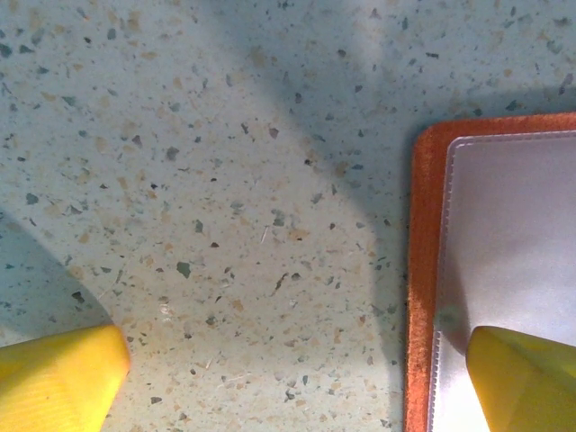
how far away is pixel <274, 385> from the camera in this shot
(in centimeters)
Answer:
Looks like 9.9cm.
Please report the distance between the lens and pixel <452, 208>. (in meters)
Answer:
It's roughly 0.089m from the lens.
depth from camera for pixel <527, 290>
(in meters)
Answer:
Its depth is about 0.097m.
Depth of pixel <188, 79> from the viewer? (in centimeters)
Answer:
7.8cm from the camera.
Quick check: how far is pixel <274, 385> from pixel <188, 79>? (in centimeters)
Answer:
Roughly 8.3cm in a straight line.
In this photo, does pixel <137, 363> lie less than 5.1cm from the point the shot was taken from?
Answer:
no
